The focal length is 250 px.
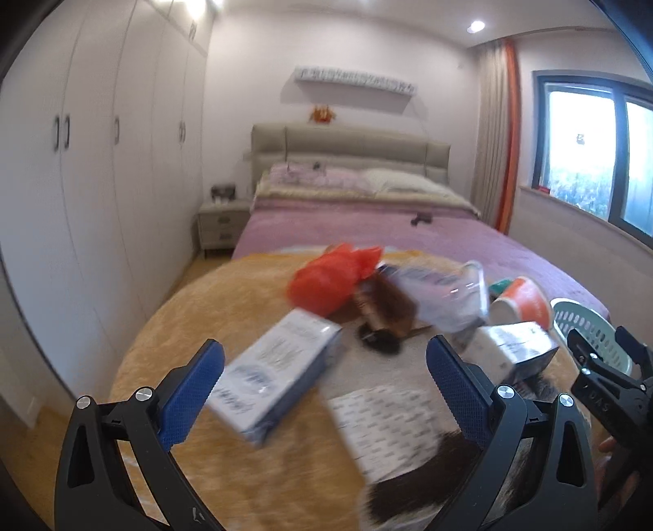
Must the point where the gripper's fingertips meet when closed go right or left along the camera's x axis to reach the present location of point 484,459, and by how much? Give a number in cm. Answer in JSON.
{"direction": "right", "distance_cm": 3.7}

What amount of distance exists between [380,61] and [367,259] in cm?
254.6

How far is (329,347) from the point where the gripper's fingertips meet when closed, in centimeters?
10.4

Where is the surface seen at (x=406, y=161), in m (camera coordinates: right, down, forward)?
(0.746, -1.025, 2.125)

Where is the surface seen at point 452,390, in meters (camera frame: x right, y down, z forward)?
(0.047, 0.045, 0.079)

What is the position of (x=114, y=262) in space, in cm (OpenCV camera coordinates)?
(-99.1, -4.2, 85.5)

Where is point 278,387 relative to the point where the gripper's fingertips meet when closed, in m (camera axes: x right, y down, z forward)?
(-0.037, 0.056, 0.048)

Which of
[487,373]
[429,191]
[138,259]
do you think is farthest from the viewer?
[429,191]

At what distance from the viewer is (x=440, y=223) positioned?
151.6 cm

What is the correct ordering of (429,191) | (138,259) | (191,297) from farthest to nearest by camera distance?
1. (429,191)
2. (138,259)
3. (191,297)

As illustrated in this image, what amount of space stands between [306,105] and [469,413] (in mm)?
2436

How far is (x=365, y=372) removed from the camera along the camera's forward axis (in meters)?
0.23

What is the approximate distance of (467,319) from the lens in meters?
0.23

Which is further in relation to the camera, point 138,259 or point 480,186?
point 480,186

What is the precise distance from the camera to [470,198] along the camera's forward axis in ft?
8.20

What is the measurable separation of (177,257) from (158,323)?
165.4cm

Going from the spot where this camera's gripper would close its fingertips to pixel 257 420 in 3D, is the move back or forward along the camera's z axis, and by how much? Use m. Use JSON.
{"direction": "forward", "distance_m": 0.020}

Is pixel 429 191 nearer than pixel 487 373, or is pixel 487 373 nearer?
pixel 487 373

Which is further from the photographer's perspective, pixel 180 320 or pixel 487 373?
pixel 180 320

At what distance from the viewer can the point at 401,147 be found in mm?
2066

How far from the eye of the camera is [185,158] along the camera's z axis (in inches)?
63.41

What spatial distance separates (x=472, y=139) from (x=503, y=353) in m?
3.00

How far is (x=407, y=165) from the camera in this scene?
2.13 m

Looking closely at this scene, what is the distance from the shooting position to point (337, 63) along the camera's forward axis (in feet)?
5.76

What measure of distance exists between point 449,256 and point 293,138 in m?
1.60

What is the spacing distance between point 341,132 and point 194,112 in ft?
4.29

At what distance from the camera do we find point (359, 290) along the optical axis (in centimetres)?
29.7
